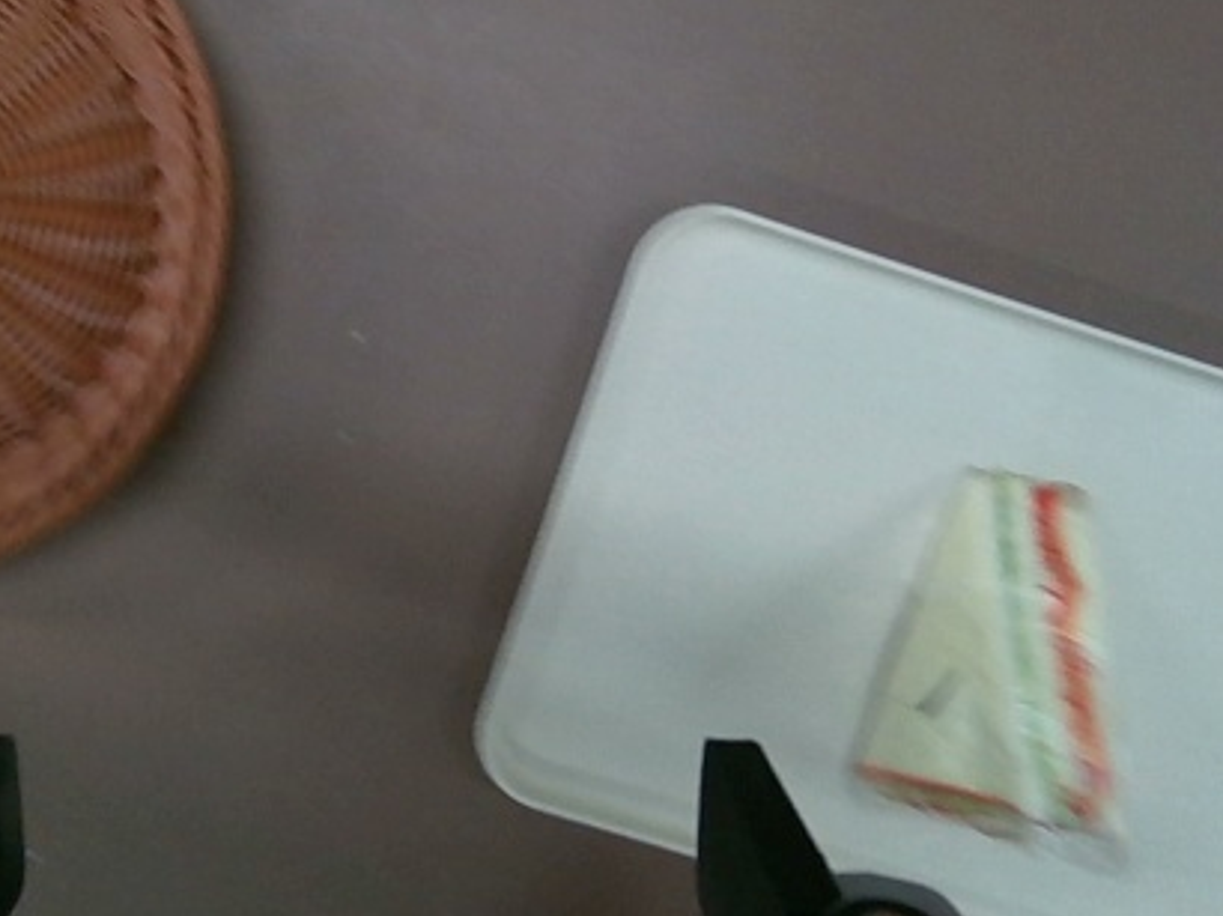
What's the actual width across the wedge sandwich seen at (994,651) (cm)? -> 9.2cm.
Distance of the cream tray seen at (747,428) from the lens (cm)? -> 48.4cm.
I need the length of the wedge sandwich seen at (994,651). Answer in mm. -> 158mm.
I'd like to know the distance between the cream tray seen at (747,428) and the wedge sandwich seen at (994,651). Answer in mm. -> 139mm.
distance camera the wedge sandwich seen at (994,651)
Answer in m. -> 0.479m.
